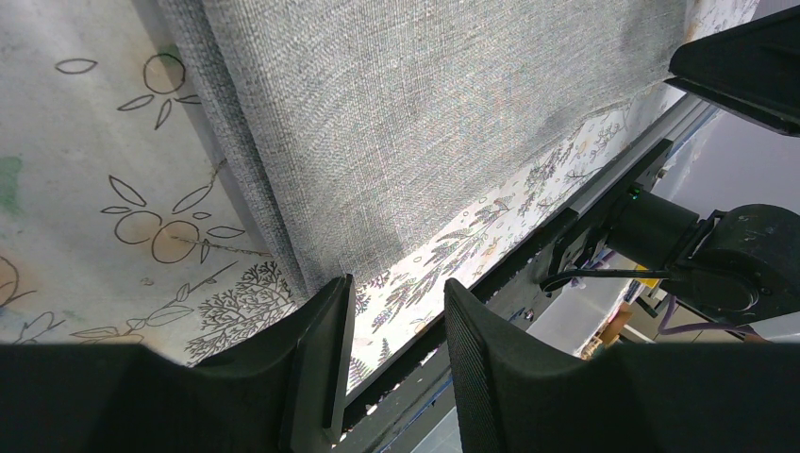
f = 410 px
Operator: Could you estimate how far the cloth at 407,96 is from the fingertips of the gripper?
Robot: 65mm
